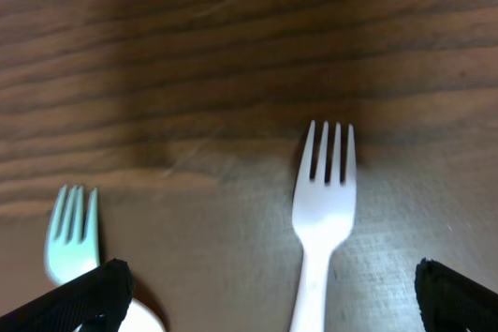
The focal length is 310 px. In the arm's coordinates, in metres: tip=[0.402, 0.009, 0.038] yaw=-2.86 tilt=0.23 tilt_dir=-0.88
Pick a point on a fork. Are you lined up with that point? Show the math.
Fork: at (322, 200)
Where the gripper would land: (277, 219)
Offset right in the picture ≈ 0.018 m
Offset up in the picture ≈ 0.013 m
Picture right, in the arm's axes = (cos(yaw), sin(yaw)) = (cos(-2.86), sin(-2.86)) = (-0.961, -0.278)
Picture up, in the arm's axes = (-sin(yaw), cos(yaw)) = (0.278, -0.961)
Move = offset right · picture right + offset up · picture up = 0.018 · (-0.961, -0.278) + 0.013 · (0.278, -0.961) = (-0.014, -0.017) m
Goal = tip + move = (0.402, 0.009) + (-0.014, -0.017) = (0.388, -0.008) m
Length of the move = √((-0.014)² + (-0.017)²) = 0.022 m
Lined up (within 0.02 m)? 0.022 ≥ 0.02, so no
